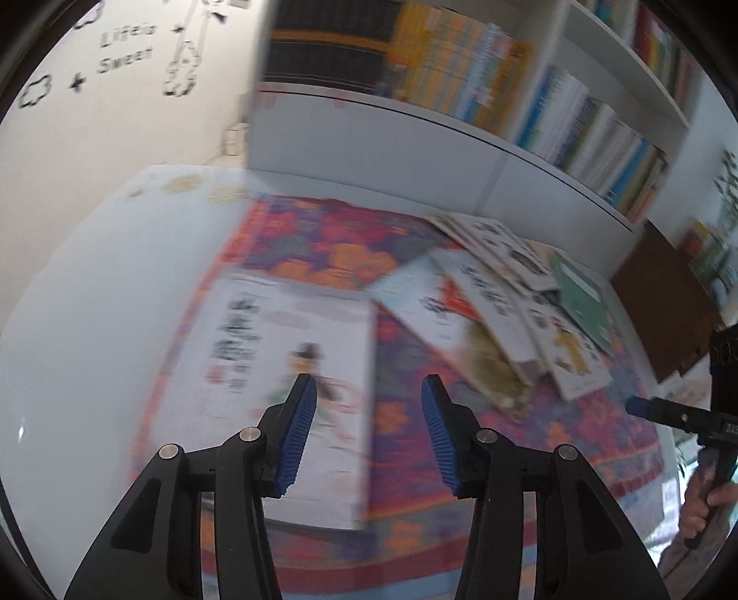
### depth from camera for point [540, 401]
(in centimeters)
27.3 cm

### Verify: point [138, 236] has smaller depth from the camera than point [542, 165]. Write 1 for yes and 0 for no.
1

### What's the z-distance of point [233, 133] from the camera? (in centimeters)
209.1 cm

### Report the point-to-point distance between point [592, 340] and point [542, 165]. (in centimeters)
35.5 cm

### Please tell me the depth of point [180, 315] as seen from the camera. (in centimeters)
24.9 cm

### What's the depth to point [492, 113]? (in centimeters)
42.6 cm

### Estimate the distance between the camera and point [592, 340]. (in centimeters)
37.0 cm

